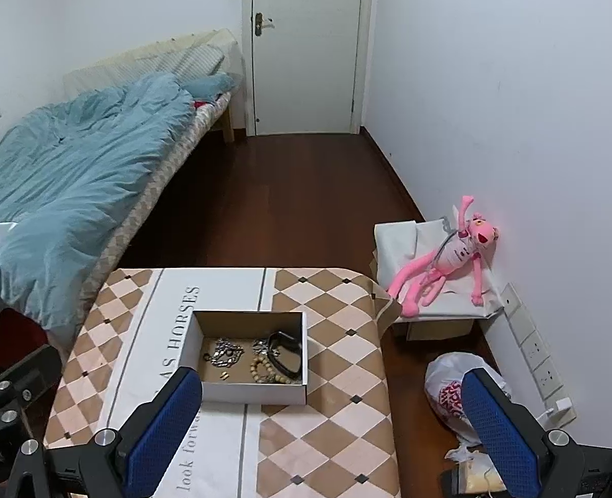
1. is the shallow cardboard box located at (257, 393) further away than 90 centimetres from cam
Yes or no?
No.
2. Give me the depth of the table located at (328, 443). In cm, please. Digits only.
36.2
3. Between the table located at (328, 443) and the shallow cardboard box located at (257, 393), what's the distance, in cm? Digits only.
11.9
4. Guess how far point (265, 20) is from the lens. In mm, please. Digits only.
1854
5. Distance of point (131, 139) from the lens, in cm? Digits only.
95.3
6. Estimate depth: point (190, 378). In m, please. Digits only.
0.099
